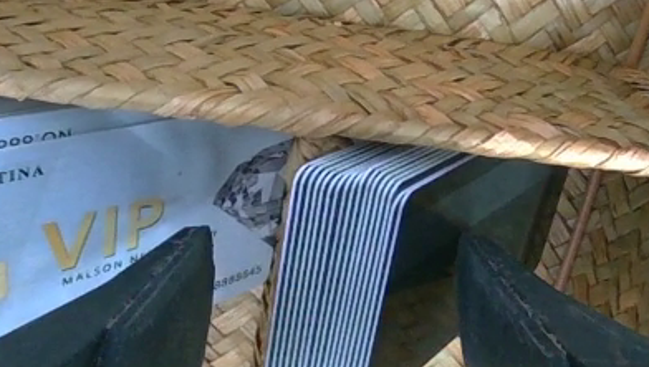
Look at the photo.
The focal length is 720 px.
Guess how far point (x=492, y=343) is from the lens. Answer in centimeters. 10.9 cm.
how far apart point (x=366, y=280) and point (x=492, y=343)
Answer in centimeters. 2.9 cm.
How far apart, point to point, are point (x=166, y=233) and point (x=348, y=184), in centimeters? 5.4 cm.
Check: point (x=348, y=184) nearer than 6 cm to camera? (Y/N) N.
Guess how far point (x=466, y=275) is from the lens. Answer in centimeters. 13.2 cm.
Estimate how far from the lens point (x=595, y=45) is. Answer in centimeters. 17.5 cm.
